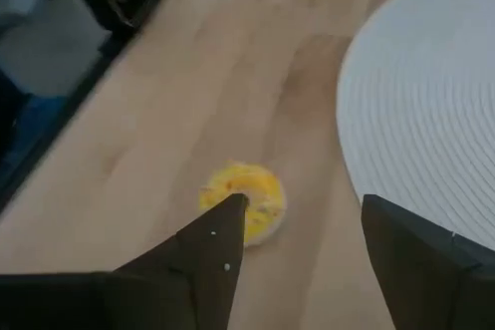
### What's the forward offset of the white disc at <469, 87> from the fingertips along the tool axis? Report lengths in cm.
~12.1 cm

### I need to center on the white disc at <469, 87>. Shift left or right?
Right

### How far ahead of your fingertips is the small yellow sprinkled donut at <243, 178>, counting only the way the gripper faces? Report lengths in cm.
~6.5 cm

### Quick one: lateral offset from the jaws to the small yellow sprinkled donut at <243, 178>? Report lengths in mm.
Left: 30 mm

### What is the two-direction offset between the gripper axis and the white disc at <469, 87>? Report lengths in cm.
Right: 11.6 cm, up: 2.2 cm

